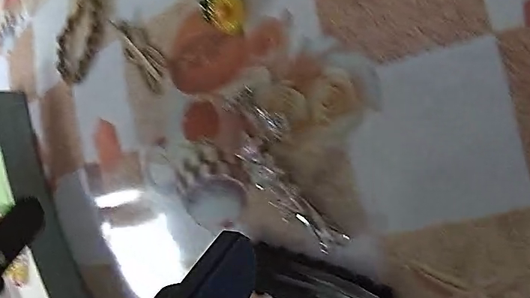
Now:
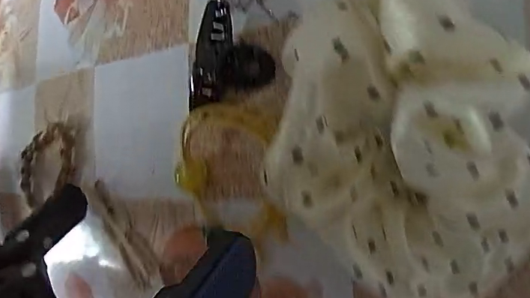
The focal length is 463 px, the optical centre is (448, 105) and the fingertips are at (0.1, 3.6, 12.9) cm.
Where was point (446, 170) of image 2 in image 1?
out of view
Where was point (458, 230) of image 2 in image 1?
out of view
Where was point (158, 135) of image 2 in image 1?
out of view
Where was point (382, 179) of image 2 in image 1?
out of view
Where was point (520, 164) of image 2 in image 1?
out of view
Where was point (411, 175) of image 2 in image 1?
out of view
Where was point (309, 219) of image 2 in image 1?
out of view
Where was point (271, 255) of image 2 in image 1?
[252, 7]
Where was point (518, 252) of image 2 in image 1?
out of view
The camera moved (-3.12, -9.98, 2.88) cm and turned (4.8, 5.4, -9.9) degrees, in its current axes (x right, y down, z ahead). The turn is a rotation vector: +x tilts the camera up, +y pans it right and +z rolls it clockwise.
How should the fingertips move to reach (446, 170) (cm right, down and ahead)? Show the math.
Match in image 1: out of view, so can't triangulate
Depth ≈ 11.6 cm
Right of the camera = (x - centre x) * depth / focal length = (446 - 448) * 11.6 / 463 = -0.1 cm
Down from the camera = (y - centre y) * depth / focal length = (170 - 105) * 11.6 / 463 = 1.6 cm
Offset = (right, down, depth) - fingertips = (-0.1, 1.6, 11.6) - (0.1, 3.6, 12.9) = (-0.2, -2.0, -1.3) cm
Is that point where the fingertips would close? no
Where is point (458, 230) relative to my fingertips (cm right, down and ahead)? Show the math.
Match in image 1: out of view, so can't triangulate
Depth ≈ 12.7 cm
Right of the camera = (x - centre x) * depth / focal length = (458 - 448) * 12.7 / 463 = 0.3 cm
Down from the camera = (y - centre y) * depth / focal length = (230 - 105) * 12.7 / 463 = 3.4 cm
Offset = (right, down, depth) - fingertips = (0.3, 3.4, 12.7) - (0.1, 3.6, 12.9) = (0.2, -0.2, -0.2) cm
Is that point where the fingertips would close? yes
